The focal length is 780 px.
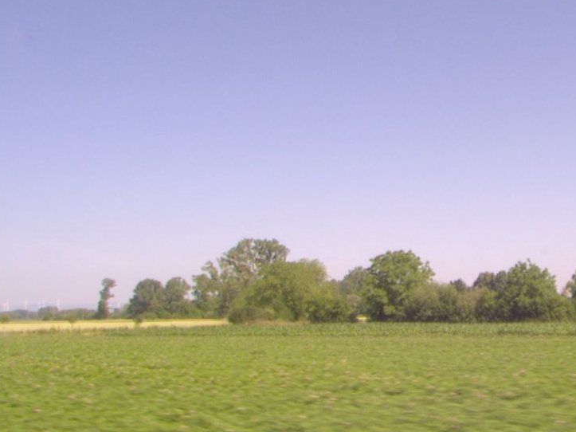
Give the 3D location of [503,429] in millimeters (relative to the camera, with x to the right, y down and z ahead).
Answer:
(3118, 2985, 10953)

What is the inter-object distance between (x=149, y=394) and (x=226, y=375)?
20.8 feet

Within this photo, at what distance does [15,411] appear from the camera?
15.4 metres

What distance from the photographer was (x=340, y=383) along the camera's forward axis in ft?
69.8

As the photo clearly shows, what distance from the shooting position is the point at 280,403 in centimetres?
1604

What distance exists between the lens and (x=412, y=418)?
39.4 feet

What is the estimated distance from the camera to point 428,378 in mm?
23282

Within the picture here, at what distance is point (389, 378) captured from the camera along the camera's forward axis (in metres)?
22.7

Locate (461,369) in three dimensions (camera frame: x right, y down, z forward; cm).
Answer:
(571, 488, 2548)

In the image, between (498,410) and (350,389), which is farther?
(350,389)

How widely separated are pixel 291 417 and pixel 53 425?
11.9ft

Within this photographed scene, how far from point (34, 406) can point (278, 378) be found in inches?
334

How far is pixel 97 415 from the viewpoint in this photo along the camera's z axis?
15.3m

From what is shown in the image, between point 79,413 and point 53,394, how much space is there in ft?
16.1

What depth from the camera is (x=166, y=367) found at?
3235 centimetres

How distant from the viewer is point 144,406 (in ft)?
53.8

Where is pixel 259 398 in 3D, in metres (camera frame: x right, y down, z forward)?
(-0.58, 3.63, 16.52)

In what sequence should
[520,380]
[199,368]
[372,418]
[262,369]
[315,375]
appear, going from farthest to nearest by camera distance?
[199,368], [262,369], [315,375], [520,380], [372,418]

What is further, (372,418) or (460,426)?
(372,418)

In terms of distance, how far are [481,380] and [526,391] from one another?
379 cm

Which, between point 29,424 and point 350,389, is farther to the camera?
point 350,389

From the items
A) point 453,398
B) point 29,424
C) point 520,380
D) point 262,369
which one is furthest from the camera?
point 262,369

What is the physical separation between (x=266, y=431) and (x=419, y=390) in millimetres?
8939
